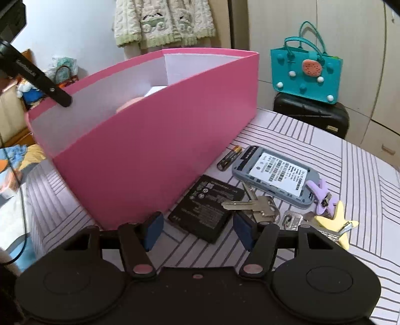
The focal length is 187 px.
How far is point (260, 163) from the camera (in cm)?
21.1
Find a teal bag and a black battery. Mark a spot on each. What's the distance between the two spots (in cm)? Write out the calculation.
Teal bag: pixel (307, 74), depth: about 57.7 cm
Black battery: pixel (207, 207), depth: about 17.5 cm
Difference across the image: about 60.7 cm
Depth difference = 57.7 - 17.5 = 40.2 cm
Total distance = sqrt(difference across the image^2 + depth difference^2) = sqrt(60.7^2 + 40.2^2) = 72.8 cm
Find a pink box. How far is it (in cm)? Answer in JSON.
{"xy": [155, 154], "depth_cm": 13.5}
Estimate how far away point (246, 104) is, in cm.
24.4
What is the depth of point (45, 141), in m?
0.203
